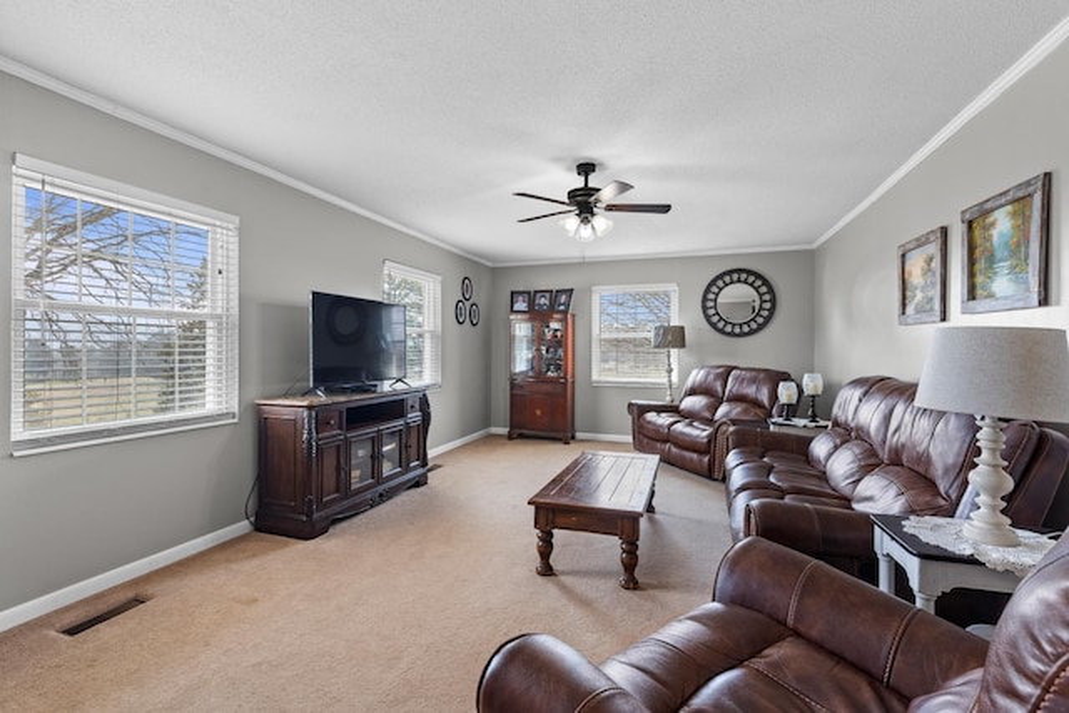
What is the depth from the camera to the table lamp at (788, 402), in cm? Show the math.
Opposite edges: (787, 379), (789, 420)
Physical span across the line of sight ≈ 39.3 cm
Span in pixels = √((789 - 787)² + (420 - 379)²) = 41 px
Focal length ≈ 510 px
Distance = focal length × physical span / span in pixels = 510 × 39.3 / 41 = 488.9 cm
